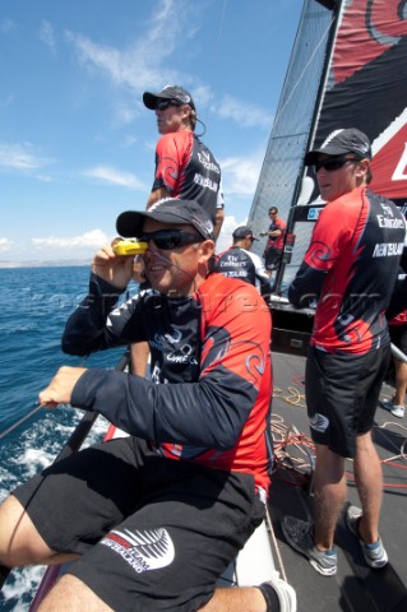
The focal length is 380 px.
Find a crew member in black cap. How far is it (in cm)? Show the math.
Location: (180, 170)
Opposite edges: (142, 374), (185, 91)
Apparent size = sqrt((185 - 142)^2 + (374 - 91)^2) = 286 px
Actual size ≈ 124.1 cm
Distance from the camera = focal length * actual size / apparent size = 380 * 124.1 / 286 = 164.9 cm
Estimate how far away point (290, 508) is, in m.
1.490
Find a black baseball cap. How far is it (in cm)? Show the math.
Location: (166, 216)
Opposite edges: (116, 221), (207, 214)
Apparent size = sqrt((207 - 116)^2 + (221 - 214)^2) = 91 px
Actual size ≈ 23.7 cm
Distance from the camera = focal length * actual size / apparent size = 380 * 23.7 / 91 = 99.0 cm
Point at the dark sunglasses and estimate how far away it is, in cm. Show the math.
Location: (171, 239)
Opposite edges: (139, 239), (203, 239)
Apparent size = 203 - 139 = 64 px
Actual size ≈ 16.4 cm
Distance from the camera = focal length * actual size / apparent size = 380 * 16.4 / 64 = 97.4 cm
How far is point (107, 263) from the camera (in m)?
1.136
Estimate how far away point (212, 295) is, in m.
0.985
